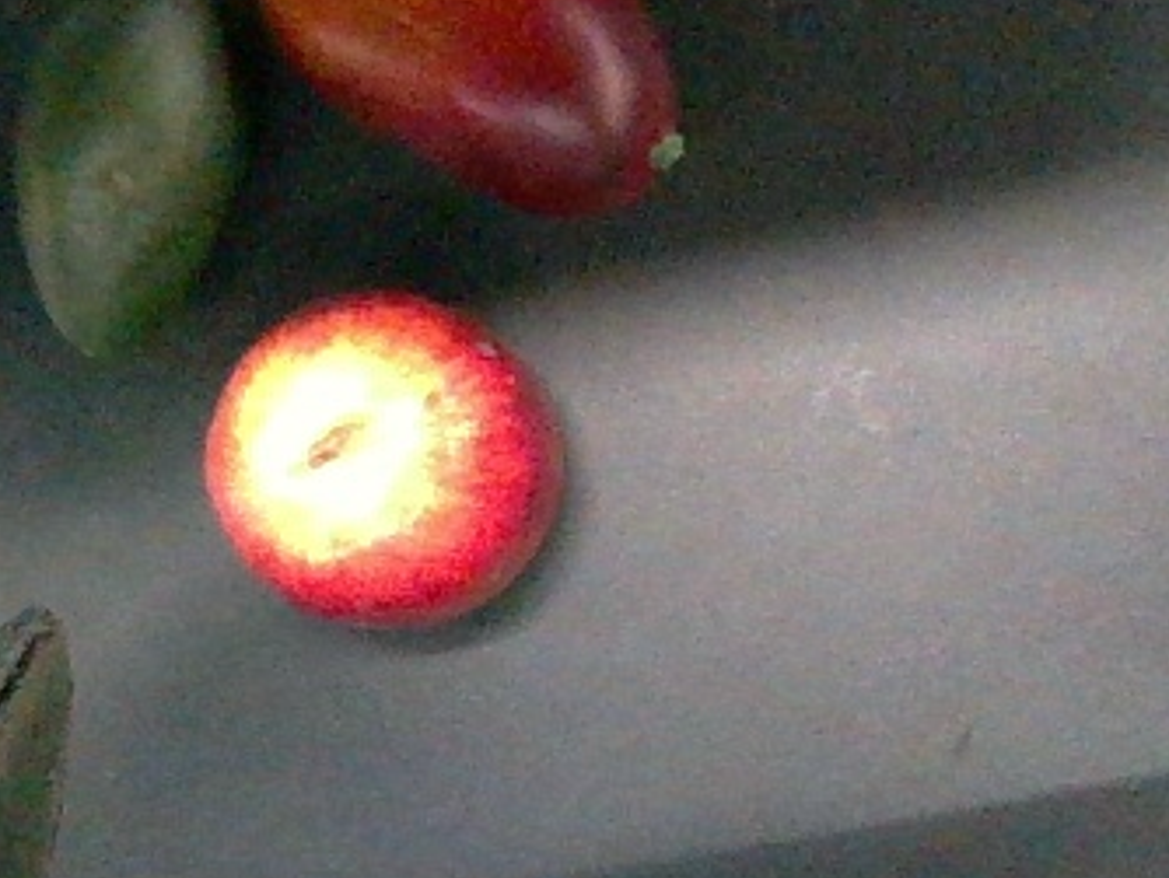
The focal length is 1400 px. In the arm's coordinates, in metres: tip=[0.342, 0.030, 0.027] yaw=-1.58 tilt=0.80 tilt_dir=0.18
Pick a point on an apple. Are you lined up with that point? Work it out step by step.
Apple: pixel (379, 445)
Where the gripper would land if it went straight down: (739, 714)
Offset right in the image ≈ -0.070 m
Offset up in the image ≈ 0.052 m
Image right, in the arm's axes = (cos(yaw), sin(yaw)) = (cos(-1.58), sin(-1.58)) = (-0.009, -1.000)
Image up, in the arm's axes = (-sin(yaw), cos(yaw)) = (1.000, -0.009)
Move = offset right × image right + offset up × image up = -0.070 × (-0.009, -1.000) + 0.052 × (1.000, -0.009) = (0.053, 0.070) m
Target = tip + move = (0.342, 0.030) + (0.053, 0.070) = (0.395, 0.100) m
Distance to move = √(0.053² + 0.070²) = 0.088 m
Lined up (within 0.02 m)? 0.088 ≥ 0.02, so no
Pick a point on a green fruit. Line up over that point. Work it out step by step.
Green fruit: pixel (131, 113)
Where the gripper would land if it went straight down: (739, 714)
Offset right in the image ≈ -0.137 m
Offset up in the image ≈ 0.135 m
Image right, in the arm's axes = (cos(yaw), sin(yaw)) = (cos(-1.58), sin(-1.58)) = (-0.009, -1.000)
Image up, in the arm's axes = (-sin(yaw), cos(yaw)) = (1.000, -0.009)
Move = offset right × image right + offset up × image up = -0.137 × (-0.009, -1.000) + 0.135 × (1.000, -0.009) = (0.136, 0.136) m
Target = tip + move = (0.342, 0.030) + (0.136, 0.136) = (0.478, 0.166) m
Distance to move = √(0.136² + 0.136²) = 0.192 m
Lined up already (within 0.02 m)? 0.192 ≥ 0.02, so no
